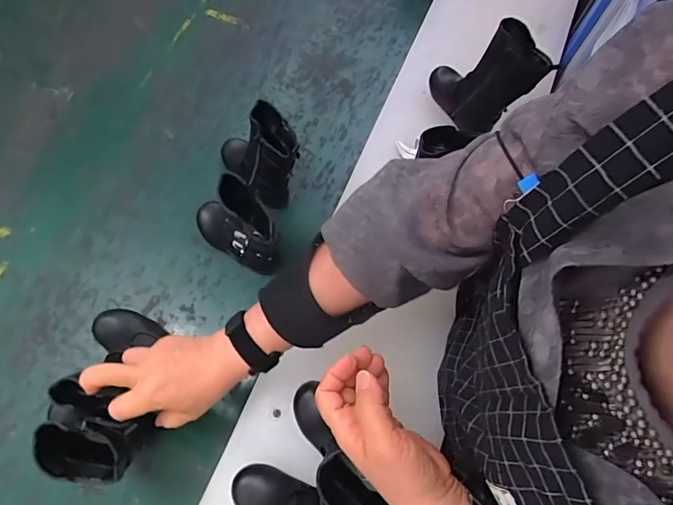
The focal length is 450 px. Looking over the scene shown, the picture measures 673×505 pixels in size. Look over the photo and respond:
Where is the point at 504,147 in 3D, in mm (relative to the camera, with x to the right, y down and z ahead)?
(110, -69, 293)

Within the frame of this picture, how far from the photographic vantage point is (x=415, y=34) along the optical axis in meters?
0.852

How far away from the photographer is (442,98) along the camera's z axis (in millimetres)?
704

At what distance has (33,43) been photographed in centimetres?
81.9

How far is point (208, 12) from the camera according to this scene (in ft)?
2.798

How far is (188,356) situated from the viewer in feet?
1.438

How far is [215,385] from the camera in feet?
1.425

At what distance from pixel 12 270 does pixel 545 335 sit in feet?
2.387

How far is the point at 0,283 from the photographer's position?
2.133ft

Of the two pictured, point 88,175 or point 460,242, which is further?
point 88,175

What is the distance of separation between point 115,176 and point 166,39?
33.6cm

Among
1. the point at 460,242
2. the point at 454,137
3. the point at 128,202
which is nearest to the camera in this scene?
the point at 460,242

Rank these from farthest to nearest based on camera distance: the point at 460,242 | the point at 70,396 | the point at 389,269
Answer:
the point at 70,396 → the point at 389,269 → the point at 460,242

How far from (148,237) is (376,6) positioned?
0.613 metres

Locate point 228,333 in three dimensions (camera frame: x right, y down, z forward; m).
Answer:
(-0.105, 0.078, 0.429)

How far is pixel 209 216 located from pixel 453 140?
1.201 ft

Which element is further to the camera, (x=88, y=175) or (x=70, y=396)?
(x=88, y=175)

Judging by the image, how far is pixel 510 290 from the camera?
0.856ft

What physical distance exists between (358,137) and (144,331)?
0.451 metres

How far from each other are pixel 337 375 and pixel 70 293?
1.551 feet

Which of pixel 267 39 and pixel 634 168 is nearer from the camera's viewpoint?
pixel 634 168

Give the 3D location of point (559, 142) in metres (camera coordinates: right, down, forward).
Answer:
(0.118, -0.058, 0.237)

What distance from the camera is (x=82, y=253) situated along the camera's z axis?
671 mm
